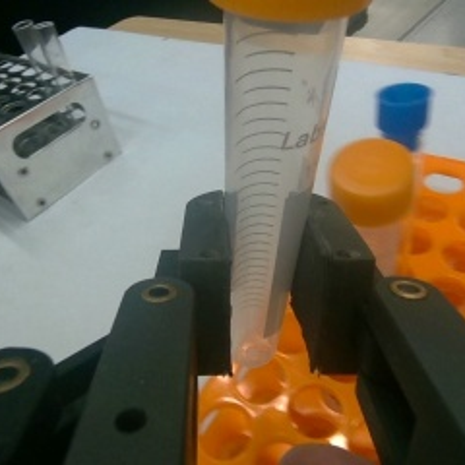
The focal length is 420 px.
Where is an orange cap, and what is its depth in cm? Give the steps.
Location: (372, 165)
Edges: (372, 140), (372, 225)
Size in the image = 225 - 140 = 85 px
Real size ≈ 2.1 cm
Distance from the camera = focal length * real size / size in the image = 420 * 2.1 / 85 = 10.4 cm
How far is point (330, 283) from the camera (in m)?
0.08
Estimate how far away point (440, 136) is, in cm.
31.2
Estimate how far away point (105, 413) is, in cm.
5.1
